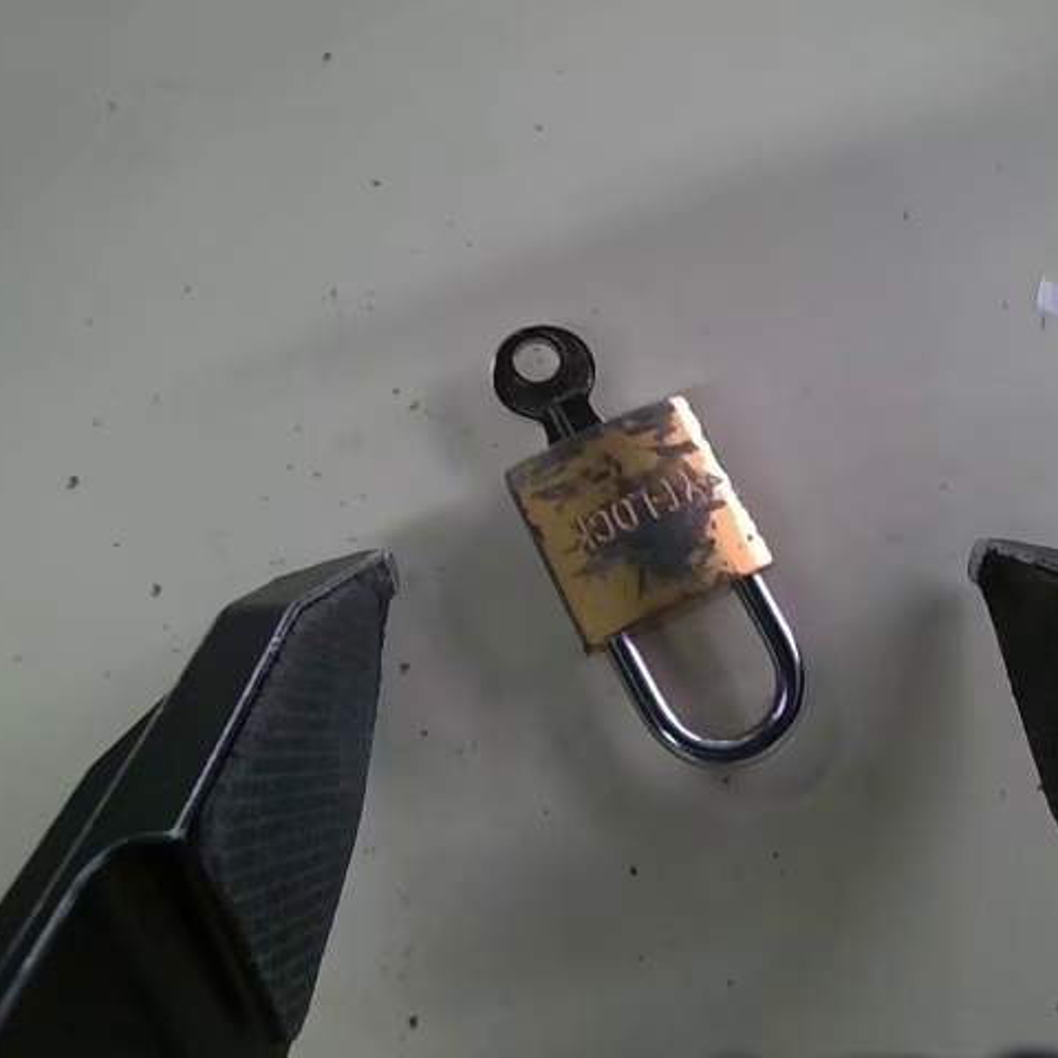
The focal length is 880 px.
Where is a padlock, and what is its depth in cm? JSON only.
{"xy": [638, 523], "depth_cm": 10.0}
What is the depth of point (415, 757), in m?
0.104
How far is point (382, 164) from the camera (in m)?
0.126
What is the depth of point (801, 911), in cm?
9.8
